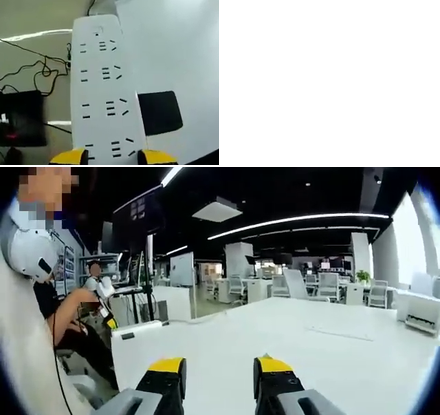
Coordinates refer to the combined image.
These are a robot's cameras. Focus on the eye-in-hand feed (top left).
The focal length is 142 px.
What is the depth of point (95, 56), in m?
0.173
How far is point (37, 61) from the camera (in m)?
1.042
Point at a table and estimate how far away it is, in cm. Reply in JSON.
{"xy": [208, 51], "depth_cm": 23.2}
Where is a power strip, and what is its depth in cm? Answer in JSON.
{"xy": [103, 100], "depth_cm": 14.7}
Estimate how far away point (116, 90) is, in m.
0.153
